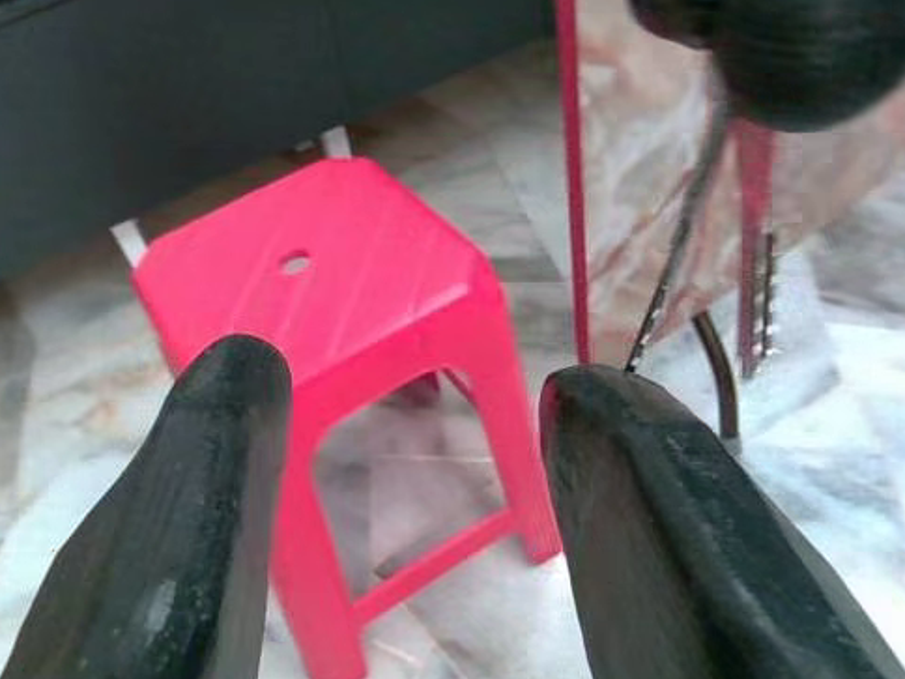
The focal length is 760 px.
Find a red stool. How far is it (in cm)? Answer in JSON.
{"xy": [316, 268], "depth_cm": 66.3}
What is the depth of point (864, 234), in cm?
116.2
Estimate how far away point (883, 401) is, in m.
0.962
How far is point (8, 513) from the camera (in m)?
1.110
